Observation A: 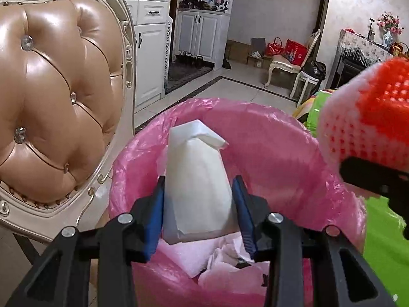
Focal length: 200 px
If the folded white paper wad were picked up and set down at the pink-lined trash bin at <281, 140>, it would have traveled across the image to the right.
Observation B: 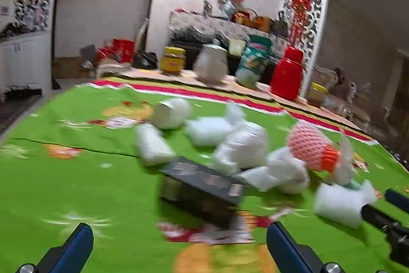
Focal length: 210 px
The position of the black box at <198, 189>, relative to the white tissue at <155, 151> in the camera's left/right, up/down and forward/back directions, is 0.049 metres to the right, 0.041 metres down and 0.068 metres back.
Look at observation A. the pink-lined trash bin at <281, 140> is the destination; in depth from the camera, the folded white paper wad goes farther
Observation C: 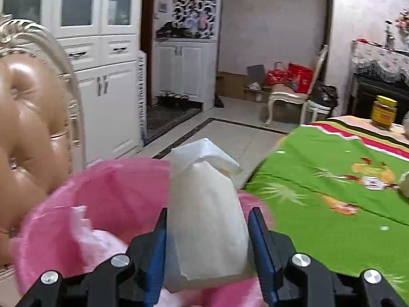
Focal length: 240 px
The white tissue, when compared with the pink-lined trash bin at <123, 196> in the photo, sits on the right.
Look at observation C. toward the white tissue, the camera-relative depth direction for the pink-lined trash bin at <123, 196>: closer
